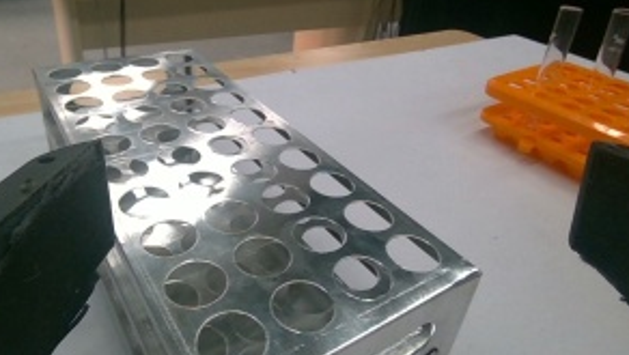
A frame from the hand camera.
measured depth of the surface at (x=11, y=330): 0.06 m
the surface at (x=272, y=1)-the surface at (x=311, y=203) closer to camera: the surface at (x=311, y=203)
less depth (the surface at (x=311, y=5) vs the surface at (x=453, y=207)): the surface at (x=453, y=207)
